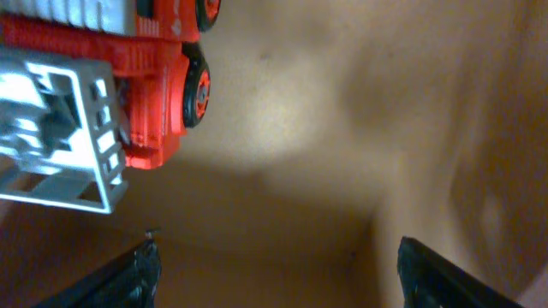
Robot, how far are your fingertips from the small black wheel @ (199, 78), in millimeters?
78

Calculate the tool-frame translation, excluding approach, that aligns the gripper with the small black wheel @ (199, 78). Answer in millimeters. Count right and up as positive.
-32, 51

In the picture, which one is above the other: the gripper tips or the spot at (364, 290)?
the gripper tips

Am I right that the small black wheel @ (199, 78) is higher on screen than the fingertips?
yes

